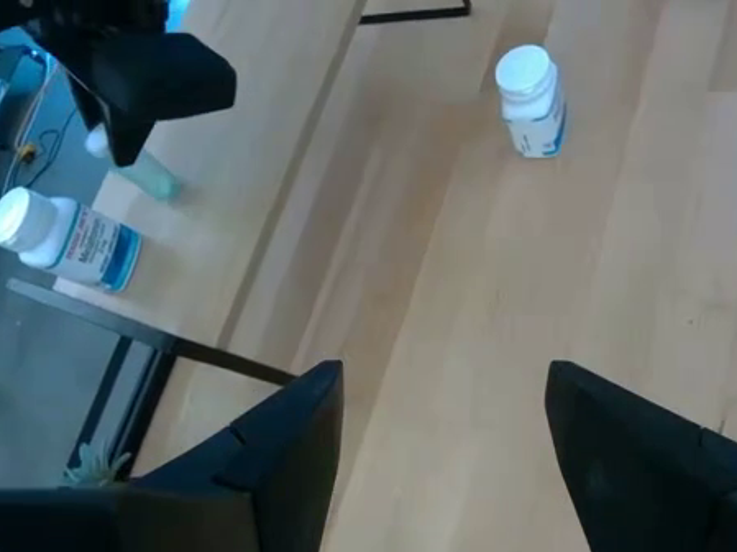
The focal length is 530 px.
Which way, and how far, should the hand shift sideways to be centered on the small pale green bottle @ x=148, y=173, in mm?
194 millimetres to the left.
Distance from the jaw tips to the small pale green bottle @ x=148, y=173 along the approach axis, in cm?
About 30.1 centimetres.
